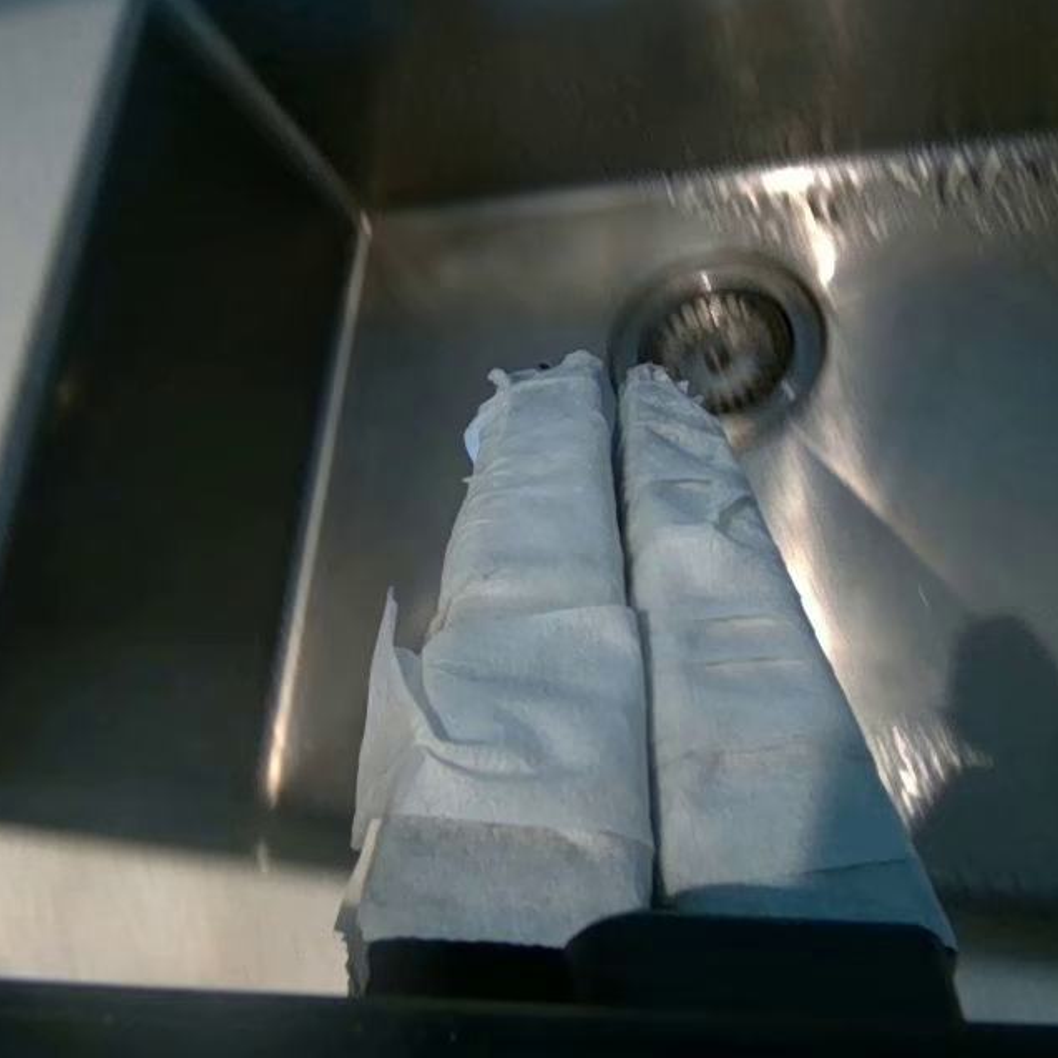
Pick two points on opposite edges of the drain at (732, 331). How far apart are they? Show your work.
Physical span ≈ 10.4 cm
Opposite edges: (642, 292), (817, 369)
Apparent span = √((817 - 642)² + (369 - 292)²) = 191 px
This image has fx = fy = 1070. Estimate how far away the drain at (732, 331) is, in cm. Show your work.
Distance from the camera = focal length · physical span / apparent span = 1070 · 10.4 / 191 = 58.3 cm
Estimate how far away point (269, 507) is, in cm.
59.8
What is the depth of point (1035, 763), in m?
0.45
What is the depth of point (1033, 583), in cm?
46.9
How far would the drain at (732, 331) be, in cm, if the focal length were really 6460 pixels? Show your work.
Distance from the camera = focal length · physical span / apparent span = 6460 · 10.4 / 191 = 351.7 cm
